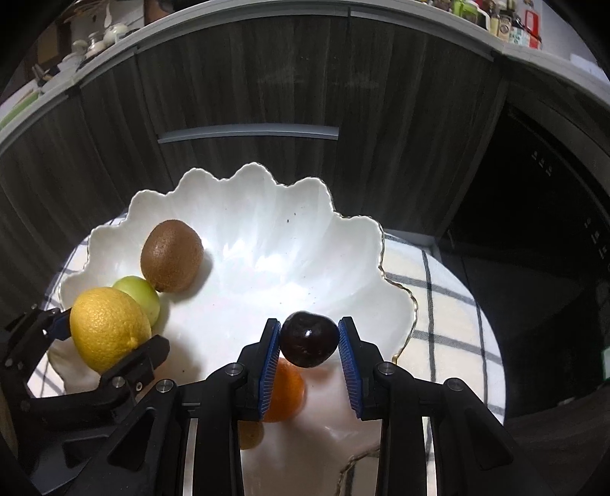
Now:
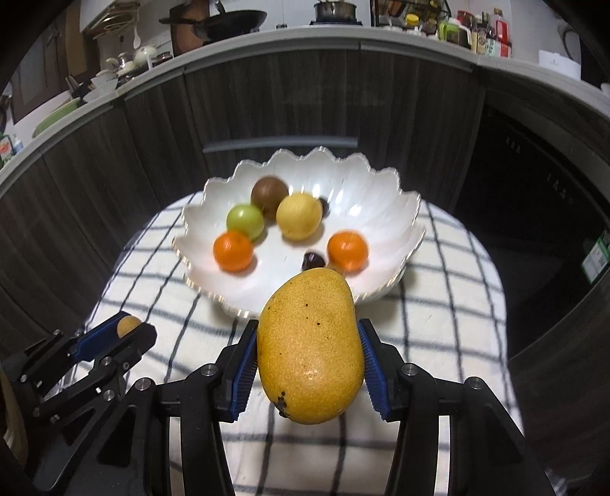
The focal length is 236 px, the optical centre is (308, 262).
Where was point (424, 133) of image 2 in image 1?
[424, 127]
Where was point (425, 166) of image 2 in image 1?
[421, 167]
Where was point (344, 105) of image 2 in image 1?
[324, 86]
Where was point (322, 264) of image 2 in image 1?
hidden
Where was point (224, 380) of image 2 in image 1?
on the gripper
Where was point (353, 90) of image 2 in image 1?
[336, 68]
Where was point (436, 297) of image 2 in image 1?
hidden
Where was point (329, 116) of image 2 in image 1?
[304, 99]
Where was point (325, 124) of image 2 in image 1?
[298, 110]
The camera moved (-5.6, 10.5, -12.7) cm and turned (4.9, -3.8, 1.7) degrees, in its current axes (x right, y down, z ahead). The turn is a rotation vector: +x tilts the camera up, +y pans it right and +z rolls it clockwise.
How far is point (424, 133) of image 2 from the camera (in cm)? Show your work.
In image 1: (424, 127)
Lens distortion: too large to triangulate
Estimated depth ≈ 61.6 cm
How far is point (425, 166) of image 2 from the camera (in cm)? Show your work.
In image 1: (421, 167)
Lens distortion: too large to triangulate
Estimated depth ≈ 70.6 cm
